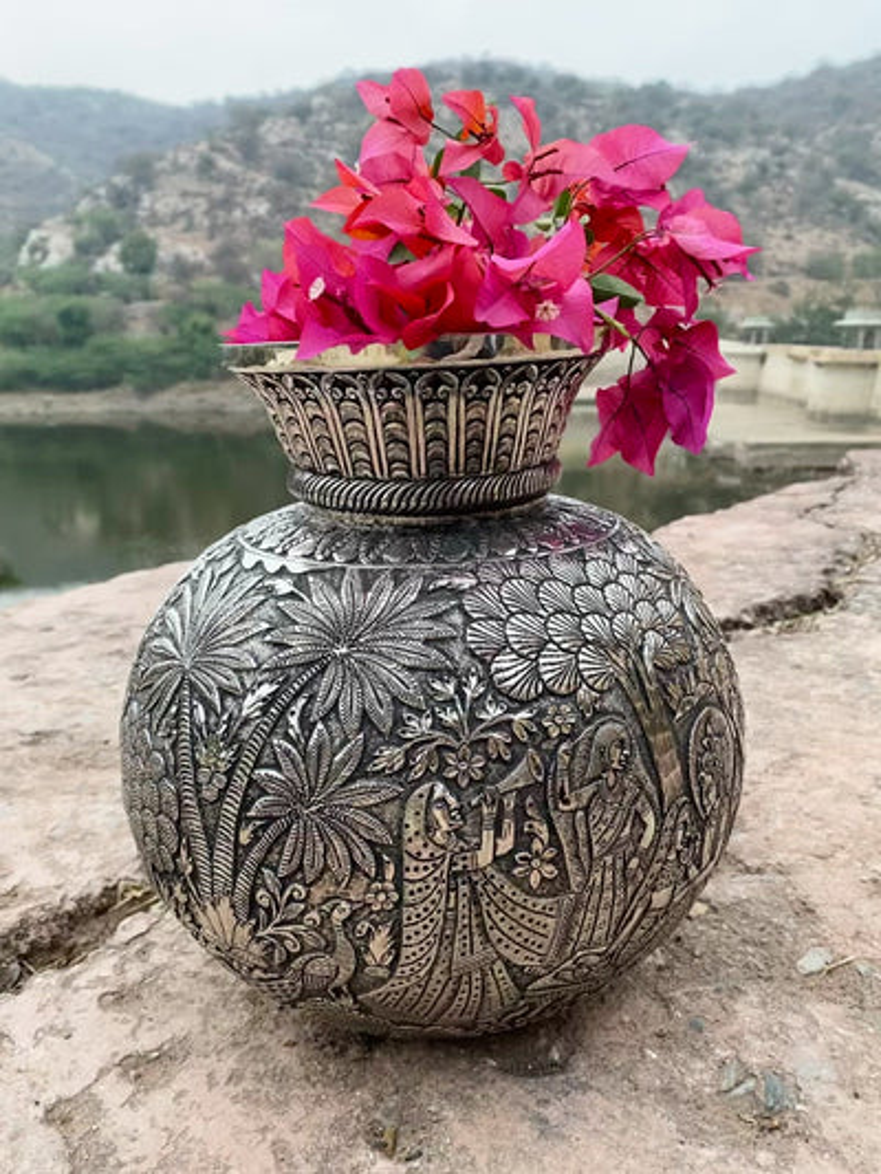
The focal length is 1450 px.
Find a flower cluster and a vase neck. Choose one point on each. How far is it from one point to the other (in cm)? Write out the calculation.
Flower cluster: pixel (516, 254), depth ≈ 60.4 cm
Vase neck: pixel (423, 432), depth ≈ 62.1 cm
Gap in the image plane ≈ 8.2 cm
Depth gap = 62.1 − 60.4 = 1.7 cm
Total distance = √(gap in the image plane² + depth gap²) = √(8.2² + 1.7²) = 8.4 cm
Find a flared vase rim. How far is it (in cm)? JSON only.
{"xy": [393, 357], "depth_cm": 61.5}
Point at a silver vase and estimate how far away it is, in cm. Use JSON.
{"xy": [428, 712], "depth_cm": 59.8}
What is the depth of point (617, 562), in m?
0.658
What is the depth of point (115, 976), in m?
0.777
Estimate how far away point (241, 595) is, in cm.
64.2
